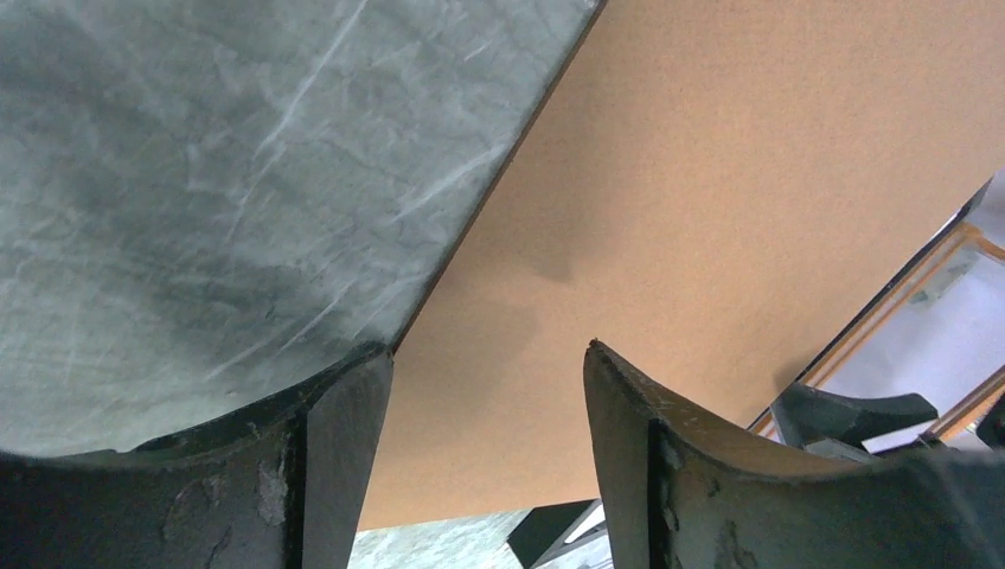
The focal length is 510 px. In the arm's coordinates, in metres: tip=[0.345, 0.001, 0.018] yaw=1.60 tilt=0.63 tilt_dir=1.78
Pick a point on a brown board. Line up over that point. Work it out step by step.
Brown board: pixel (766, 139)
Spot straight below the gripper: (457, 320)
Offset right in the picture: about 0.120 m
Offset up in the picture: about 0.031 m
Picture right, in the arm's axes = (cos(yaw), sin(yaw)) = (cos(1.60), sin(1.60)) = (-0.029, 1.000)
Picture up, in the arm's axes = (-sin(yaw), cos(yaw)) = (-1.000, -0.029)
Move = offset right * picture right + offset up * picture up = 0.120 * (-0.029, 1.000) + 0.031 * (-1.000, -0.029) = (-0.034, 0.119) m
New position = tip + move = (0.345, 0.001) + (-0.034, 0.119) = (0.311, 0.120) m
Distance to move = sqrt((-0.034)^2 + 0.119^2) = 0.124 m
Lined up before moving (within 0.02 m)? 0.124 >= 0.02, so no
